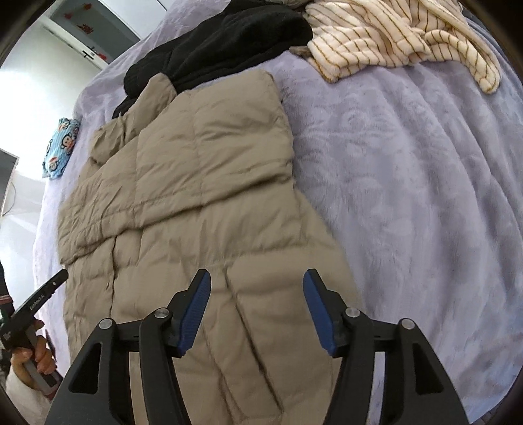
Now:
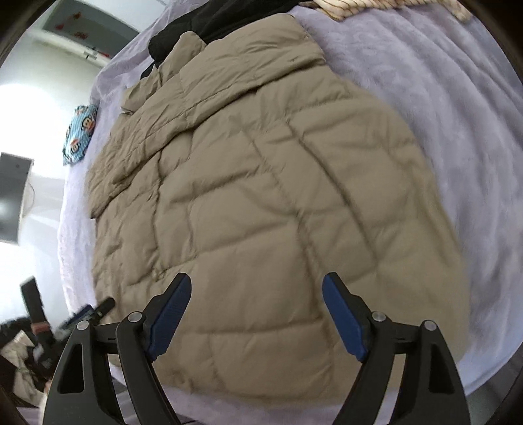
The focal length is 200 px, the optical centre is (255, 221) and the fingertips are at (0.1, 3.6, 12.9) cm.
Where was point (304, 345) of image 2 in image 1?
out of view
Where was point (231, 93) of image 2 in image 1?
[174, 208]
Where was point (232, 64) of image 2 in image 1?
[182, 158]
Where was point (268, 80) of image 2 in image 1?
[214, 199]
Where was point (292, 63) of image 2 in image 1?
[246, 179]
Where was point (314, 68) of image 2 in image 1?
[272, 188]
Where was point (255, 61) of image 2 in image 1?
[207, 158]
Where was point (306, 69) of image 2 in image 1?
[262, 187]
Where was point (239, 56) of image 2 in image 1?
[194, 142]
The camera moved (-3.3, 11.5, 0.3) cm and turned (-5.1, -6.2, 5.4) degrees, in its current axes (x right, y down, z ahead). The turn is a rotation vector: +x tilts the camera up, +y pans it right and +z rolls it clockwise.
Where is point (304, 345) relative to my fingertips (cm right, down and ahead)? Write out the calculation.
Same point in image 1: out of view, so can't triangulate
Depth by eye ~ 11.4 cm
Right of the camera ~ 3.3 cm
Down from the camera ~ 8.4 cm
From the fingertips = (right, down, depth) - fingertips = (3.3, 8.4, 11.4) - (0.1, 3.6, 12.9) = (3.2, 4.8, -1.5) cm
Would the fingertips close on that exact spot? no
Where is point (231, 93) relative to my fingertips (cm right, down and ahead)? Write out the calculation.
Same point in image 1: (174, 208)
Lens distortion: too large to triangulate
Depth by eye ~ 18.8 cm
Right of the camera ~ -2.7 cm
Down from the camera ~ -14.3 cm
From the fingertips = (right, down, depth) - fingertips = (-2.7, -14.3, 18.8) - (0.1, 3.6, 12.9) = (-2.8, -17.9, 5.9) cm
Would the fingertips close on that exact spot? no
